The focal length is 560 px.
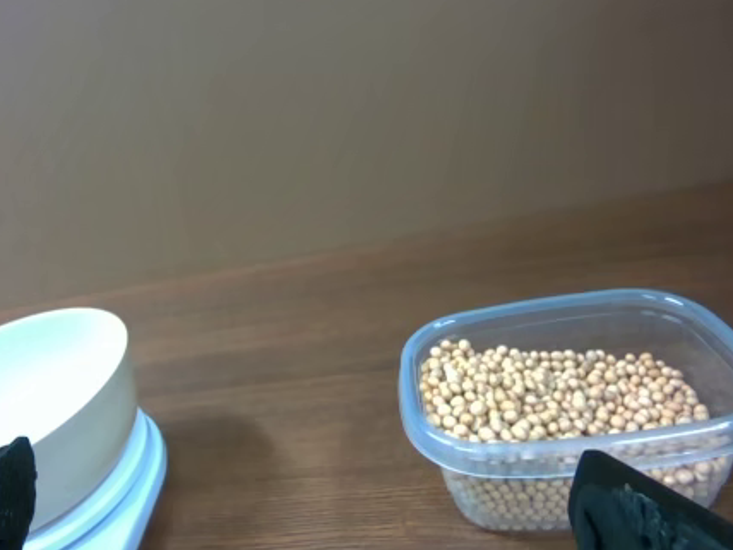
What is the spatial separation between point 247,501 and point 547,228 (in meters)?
0.40

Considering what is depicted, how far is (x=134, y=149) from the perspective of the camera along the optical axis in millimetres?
576

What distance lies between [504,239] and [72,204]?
47.8cm

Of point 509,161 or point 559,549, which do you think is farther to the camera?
point 509,161

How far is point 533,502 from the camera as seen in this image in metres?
0.26

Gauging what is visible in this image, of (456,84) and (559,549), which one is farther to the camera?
(456,84)

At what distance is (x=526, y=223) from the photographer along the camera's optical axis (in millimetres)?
605

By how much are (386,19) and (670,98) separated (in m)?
0.29

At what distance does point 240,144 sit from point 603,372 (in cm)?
41.4

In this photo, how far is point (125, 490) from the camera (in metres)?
0.31

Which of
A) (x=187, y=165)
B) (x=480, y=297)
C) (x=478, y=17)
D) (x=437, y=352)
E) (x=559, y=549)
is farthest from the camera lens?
(x=187, y=165)

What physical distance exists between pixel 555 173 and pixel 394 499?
1.344 ft

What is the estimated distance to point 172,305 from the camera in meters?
0.58

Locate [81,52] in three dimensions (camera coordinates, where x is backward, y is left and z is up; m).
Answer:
(-0.528, 0.287, 0.225)

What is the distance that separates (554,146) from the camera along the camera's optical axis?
58.8 centimetres

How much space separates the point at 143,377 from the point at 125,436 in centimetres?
16.4

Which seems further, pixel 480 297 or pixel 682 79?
pixel 682 79

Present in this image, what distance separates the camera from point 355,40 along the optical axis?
20.97 inches

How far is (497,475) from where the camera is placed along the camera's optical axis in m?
0.24

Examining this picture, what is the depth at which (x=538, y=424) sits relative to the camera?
10.67 inches

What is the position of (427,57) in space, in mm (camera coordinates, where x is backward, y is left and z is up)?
(-543, -57, 210)

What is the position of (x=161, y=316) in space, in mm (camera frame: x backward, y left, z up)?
(-568, 217, -43)

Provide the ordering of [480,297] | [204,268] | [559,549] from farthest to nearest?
[204,268] > [480,297] > [559,549]
